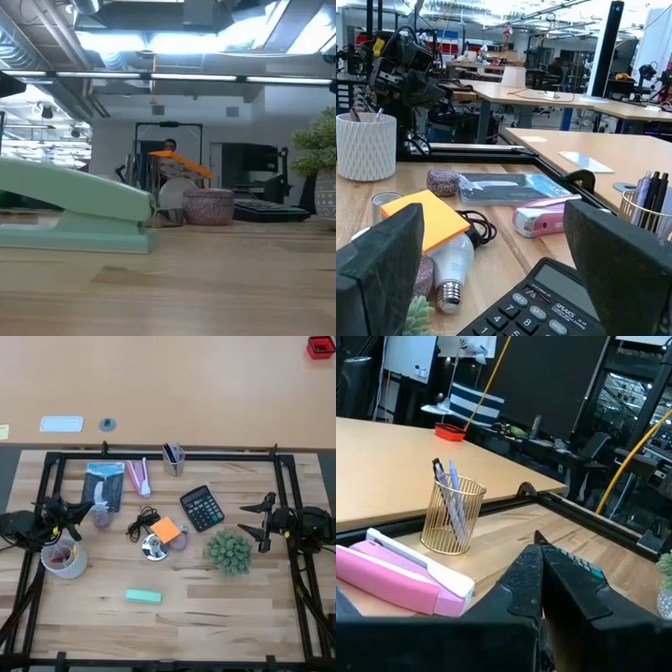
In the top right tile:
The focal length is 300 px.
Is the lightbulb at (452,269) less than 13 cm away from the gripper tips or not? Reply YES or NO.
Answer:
NO
